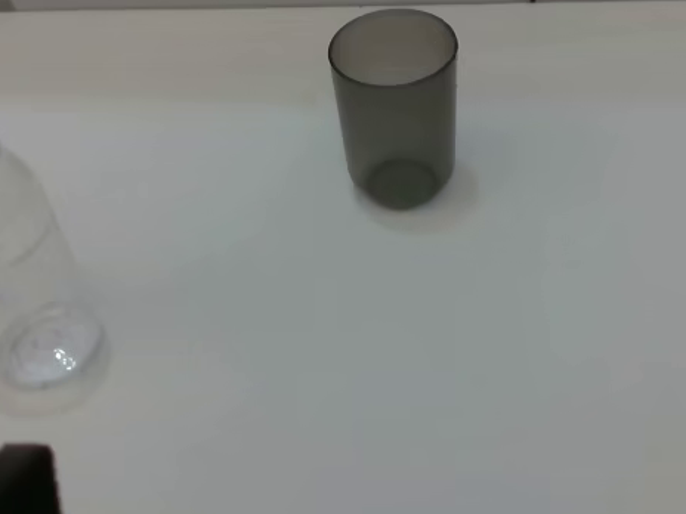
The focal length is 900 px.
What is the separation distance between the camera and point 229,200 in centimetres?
57.2

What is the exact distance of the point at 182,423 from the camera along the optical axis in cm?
47.0

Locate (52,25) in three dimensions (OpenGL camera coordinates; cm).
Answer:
(-22.9, 18.3, -72.2)

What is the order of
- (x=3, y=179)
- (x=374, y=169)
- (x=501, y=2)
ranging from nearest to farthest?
(x=3, y=179) < (x=374, y=169) < (x=501, y=2)

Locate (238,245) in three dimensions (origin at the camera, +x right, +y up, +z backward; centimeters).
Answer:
(-6.3, 0.7, -54.5)

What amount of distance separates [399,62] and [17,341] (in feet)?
0.860

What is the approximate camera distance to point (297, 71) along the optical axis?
2.146 feet

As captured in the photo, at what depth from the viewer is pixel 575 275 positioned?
0.509 meters

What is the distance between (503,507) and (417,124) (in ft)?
0.671

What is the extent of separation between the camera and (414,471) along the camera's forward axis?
44.0cm

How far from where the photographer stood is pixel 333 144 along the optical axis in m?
0.598

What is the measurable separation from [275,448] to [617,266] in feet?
0.714

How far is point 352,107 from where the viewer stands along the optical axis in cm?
49.0

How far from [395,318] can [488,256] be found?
70mm

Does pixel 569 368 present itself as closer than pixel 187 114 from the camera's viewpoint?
Yes

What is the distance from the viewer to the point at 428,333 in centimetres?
49.2

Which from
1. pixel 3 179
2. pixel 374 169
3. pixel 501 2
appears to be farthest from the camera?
pixel 501 2

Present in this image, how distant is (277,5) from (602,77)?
26.2cm

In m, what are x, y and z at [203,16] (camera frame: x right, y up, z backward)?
(-0.110, 0.189, -0.714)

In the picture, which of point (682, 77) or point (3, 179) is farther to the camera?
point (682, 77)

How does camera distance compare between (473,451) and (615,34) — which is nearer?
(473,451)

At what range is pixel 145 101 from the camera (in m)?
0.646

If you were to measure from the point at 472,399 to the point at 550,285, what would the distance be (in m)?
0.088
